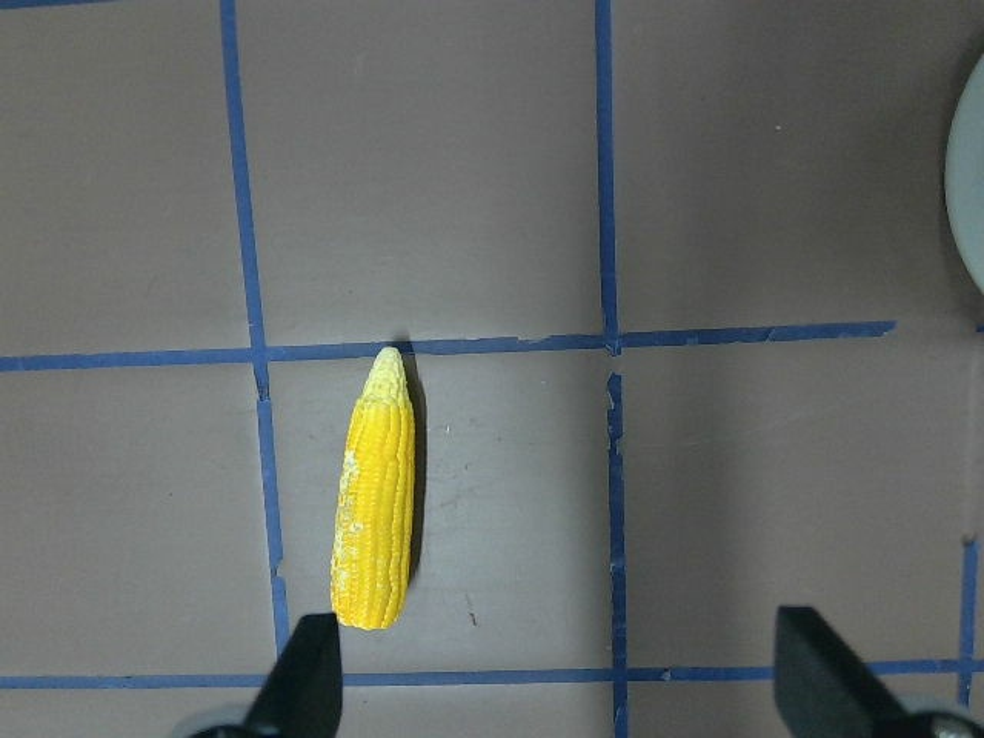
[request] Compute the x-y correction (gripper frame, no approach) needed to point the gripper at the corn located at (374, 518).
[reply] Go 9.1 cm left and 6.7 cm down.
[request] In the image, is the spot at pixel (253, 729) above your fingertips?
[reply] No.
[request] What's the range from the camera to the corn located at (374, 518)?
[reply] Around 44.9 cm.
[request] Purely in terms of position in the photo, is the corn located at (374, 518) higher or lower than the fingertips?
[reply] The corn located at (374, 518) is higher in the photo.
